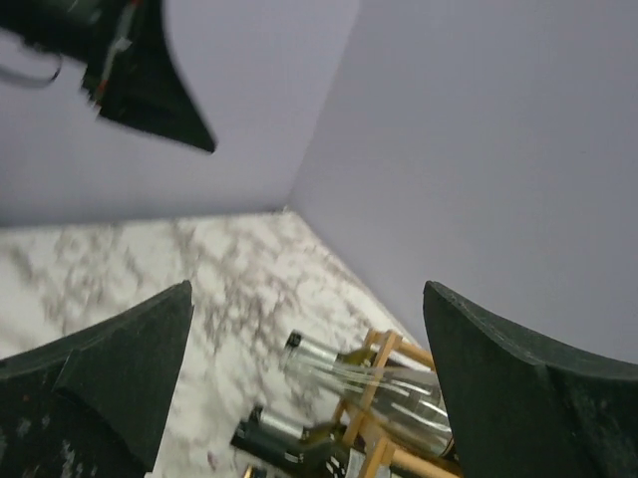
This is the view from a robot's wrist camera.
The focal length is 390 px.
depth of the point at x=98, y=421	86 mm
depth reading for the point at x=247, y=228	972 mm
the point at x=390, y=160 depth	885 mm
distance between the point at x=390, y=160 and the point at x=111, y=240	610 mm
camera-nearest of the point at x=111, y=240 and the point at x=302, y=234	The point at x=111, y=240
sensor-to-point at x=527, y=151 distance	674 mm
